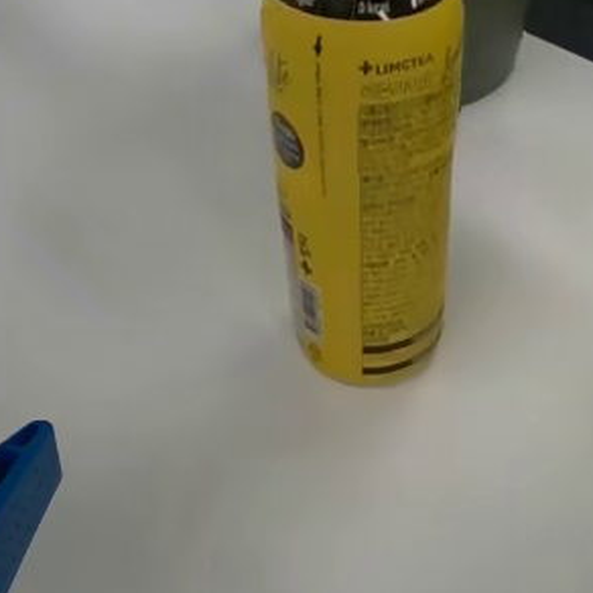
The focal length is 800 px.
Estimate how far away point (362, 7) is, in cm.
22.1
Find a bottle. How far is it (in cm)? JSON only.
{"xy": [362, 43], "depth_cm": 22.2}
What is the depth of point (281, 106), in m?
0.248
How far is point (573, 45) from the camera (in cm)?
191.5
